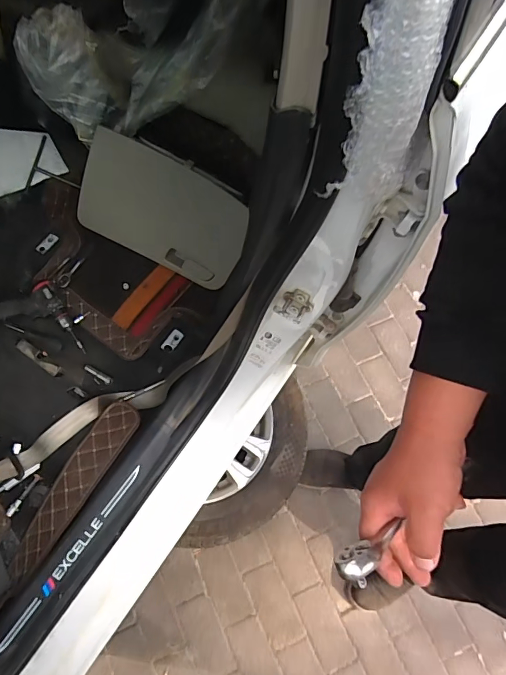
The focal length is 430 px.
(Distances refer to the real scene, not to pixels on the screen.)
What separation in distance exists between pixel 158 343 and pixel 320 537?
0.727 meters

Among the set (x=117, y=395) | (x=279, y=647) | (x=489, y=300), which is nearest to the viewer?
(x=489, y=300)

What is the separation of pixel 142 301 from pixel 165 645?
897mm

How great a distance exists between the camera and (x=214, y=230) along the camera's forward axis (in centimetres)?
105.2

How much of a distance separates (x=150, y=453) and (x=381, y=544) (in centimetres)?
54.6

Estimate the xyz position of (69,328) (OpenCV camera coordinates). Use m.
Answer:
(-0.480, -0.022, 1.031)

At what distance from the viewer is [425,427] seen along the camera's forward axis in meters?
0.421

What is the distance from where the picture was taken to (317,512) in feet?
4.136

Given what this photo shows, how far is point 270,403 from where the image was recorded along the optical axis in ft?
3.448

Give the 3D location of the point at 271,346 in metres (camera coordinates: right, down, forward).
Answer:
(0.024, 0.021, 0.830)

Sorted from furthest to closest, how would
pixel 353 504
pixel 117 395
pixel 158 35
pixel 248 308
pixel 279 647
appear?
pixel 353 504 → pixel 279 647 → pixel 117 395 → pixel 158 35 → pixel 248 308

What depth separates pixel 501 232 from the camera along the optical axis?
0.387 meters

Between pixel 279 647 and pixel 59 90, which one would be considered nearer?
pixel 59 90

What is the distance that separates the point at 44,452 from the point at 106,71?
2.799 feet

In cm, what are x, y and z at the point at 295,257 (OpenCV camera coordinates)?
(4.3, -9.4, 52.6)

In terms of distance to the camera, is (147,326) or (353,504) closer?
(147,326)

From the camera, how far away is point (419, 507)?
0.414 metres

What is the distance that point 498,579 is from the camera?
2.503 feet

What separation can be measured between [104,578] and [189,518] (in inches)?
8.89

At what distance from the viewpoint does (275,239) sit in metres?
0.550

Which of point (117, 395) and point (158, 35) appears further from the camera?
point (117, 395)

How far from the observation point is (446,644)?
1.215 meters

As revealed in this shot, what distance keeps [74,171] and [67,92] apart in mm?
270
